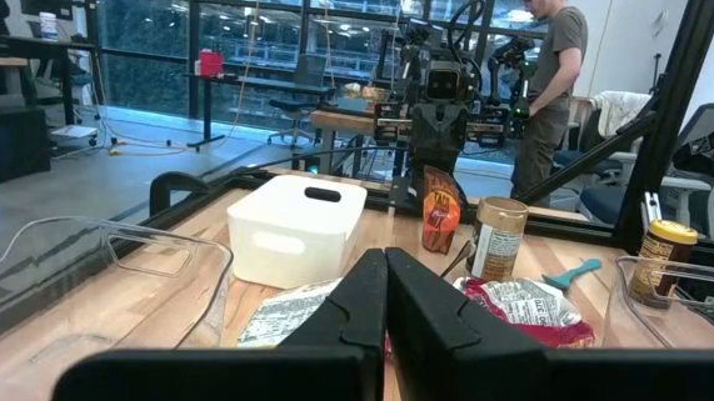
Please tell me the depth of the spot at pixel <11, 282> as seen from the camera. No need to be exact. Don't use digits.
Thirty centimetres
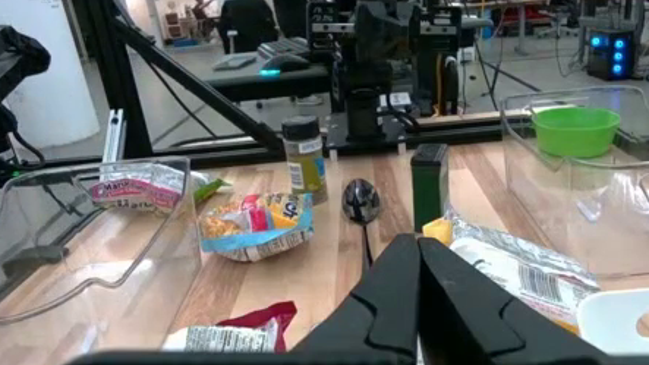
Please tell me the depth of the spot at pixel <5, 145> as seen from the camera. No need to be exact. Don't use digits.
Eighty-three centimetres
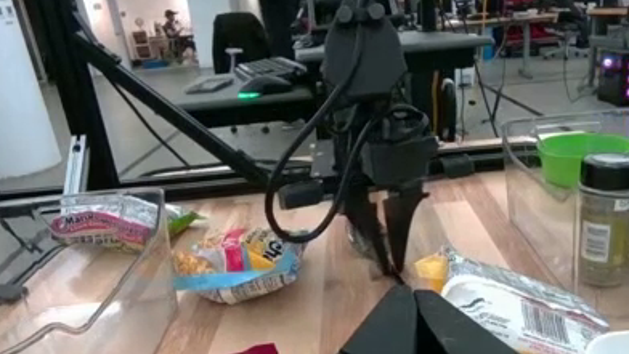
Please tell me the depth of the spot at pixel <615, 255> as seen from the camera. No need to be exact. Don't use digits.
Thirty-seven centimetres
